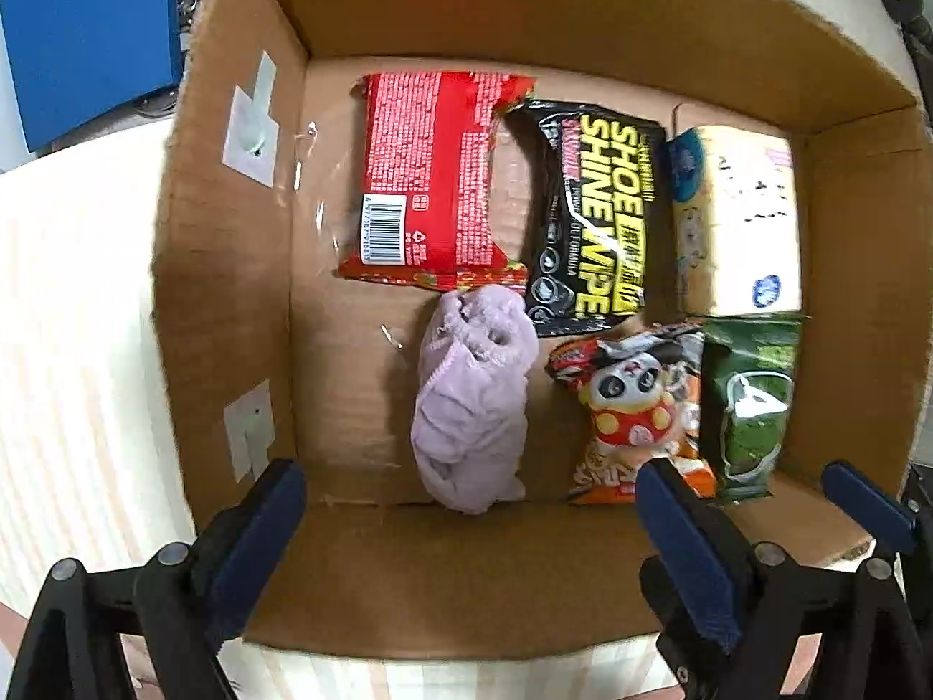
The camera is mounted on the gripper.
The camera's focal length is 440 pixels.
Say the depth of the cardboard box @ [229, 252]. Looks like 13.9 centimetres.
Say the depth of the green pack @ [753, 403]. Looks like 18.7 centimetres.
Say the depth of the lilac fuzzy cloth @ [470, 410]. Looks like 16.8 centimetres.
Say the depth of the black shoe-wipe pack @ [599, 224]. Looks like 18.8 centimetres.
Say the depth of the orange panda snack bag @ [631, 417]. Looks like 19.3 centimetres.
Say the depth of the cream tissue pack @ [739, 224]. Looks like 17.1 centimetres.
